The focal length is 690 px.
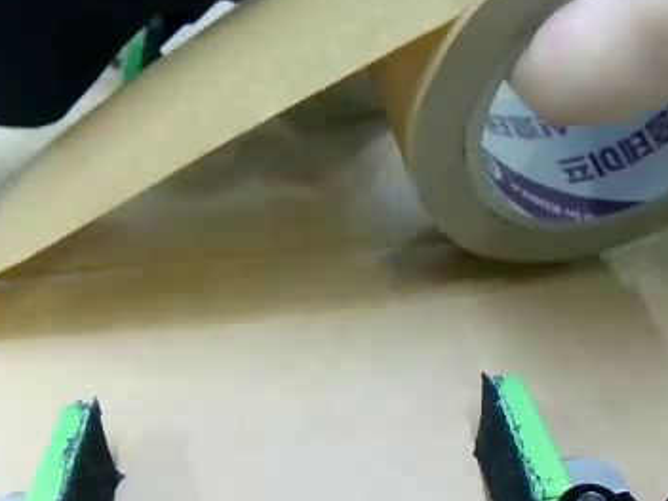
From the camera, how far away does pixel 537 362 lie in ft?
0.53

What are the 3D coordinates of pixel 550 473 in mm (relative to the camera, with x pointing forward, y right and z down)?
(108, 37, 37)

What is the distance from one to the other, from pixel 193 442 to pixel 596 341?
0.328 ft

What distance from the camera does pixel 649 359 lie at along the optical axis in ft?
0.52

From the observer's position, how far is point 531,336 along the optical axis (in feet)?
0.55

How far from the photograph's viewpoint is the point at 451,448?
14.4cm

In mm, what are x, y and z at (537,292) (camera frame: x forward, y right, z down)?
(191, 58, 12)

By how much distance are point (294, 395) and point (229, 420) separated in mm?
17

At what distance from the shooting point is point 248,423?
0.16m

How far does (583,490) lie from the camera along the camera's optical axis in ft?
0.33

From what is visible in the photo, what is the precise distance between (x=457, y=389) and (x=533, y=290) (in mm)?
52

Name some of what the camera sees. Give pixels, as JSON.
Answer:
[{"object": "tape roll", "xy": [569, 140]}]

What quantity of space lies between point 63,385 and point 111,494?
0.03 meters

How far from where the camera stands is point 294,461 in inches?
5.92

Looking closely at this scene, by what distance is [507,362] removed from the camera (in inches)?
6.37
